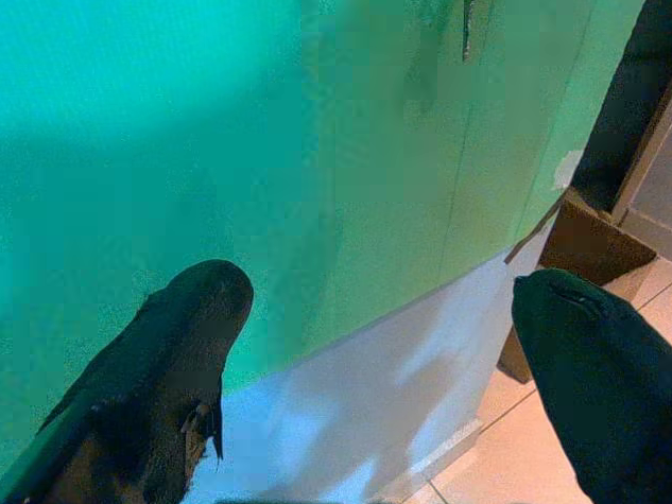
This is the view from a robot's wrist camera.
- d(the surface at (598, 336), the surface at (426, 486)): 808 millimeters
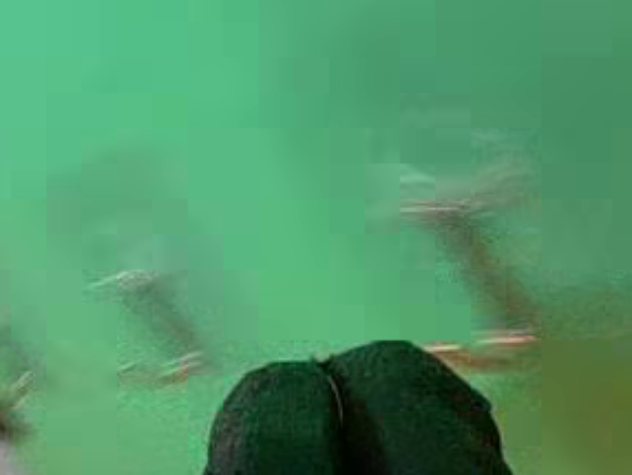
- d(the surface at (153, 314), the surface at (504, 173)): 106 millimeters
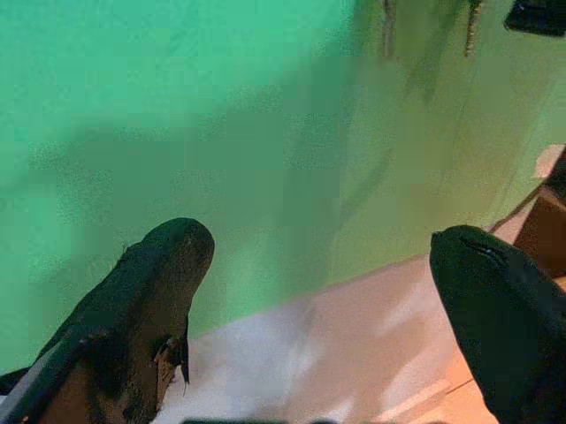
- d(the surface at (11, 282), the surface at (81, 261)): 36 millimeters
